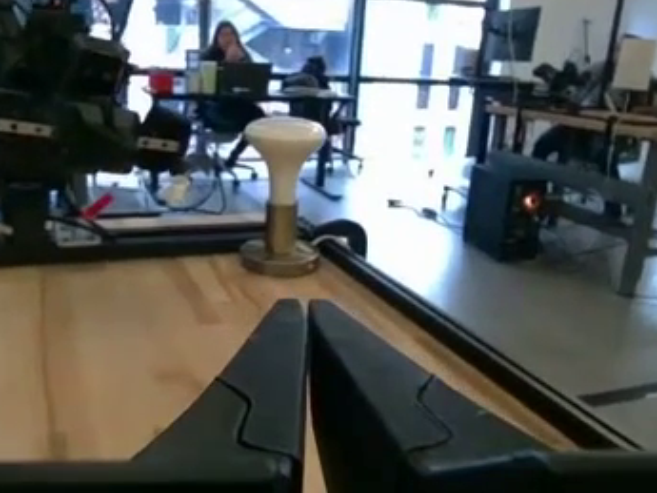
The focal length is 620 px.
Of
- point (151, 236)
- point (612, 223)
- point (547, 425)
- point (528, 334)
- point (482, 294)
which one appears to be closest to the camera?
point (547, 425)

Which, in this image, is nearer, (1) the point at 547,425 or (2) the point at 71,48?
(1) the point at 547,425

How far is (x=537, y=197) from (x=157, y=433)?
349.8 centimetres

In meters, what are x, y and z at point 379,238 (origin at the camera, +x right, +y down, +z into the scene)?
(0.309, -0.051, 3.944)

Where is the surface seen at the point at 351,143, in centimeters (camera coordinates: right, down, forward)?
(18.5, -89.3, 540.1)

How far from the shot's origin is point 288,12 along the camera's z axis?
16.110 feet

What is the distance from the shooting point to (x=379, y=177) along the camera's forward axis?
5.43m

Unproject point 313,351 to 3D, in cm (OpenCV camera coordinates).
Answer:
(-0.2, 1.5, 8.9)

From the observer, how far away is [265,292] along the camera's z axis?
0.68 meters

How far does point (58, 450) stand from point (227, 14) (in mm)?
4807

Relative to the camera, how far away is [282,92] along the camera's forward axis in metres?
4.72

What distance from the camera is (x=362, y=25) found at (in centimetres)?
512.8

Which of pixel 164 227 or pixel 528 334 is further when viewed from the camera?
pixel 528 334

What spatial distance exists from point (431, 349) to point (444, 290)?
264.8 centimetres

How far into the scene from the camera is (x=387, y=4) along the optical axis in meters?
5.18

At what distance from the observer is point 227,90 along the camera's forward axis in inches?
169.45

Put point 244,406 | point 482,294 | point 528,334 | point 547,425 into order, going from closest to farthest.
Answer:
point 244,406 < point 547,425 < point 528,334 < point 482,294

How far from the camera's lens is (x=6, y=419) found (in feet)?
1.34

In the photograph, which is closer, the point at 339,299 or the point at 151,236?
the point at 339,299

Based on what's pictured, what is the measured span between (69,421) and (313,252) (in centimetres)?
40.9

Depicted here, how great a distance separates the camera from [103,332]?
0.55 meters

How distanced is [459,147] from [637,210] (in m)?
2.42

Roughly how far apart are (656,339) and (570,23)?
2.61 m
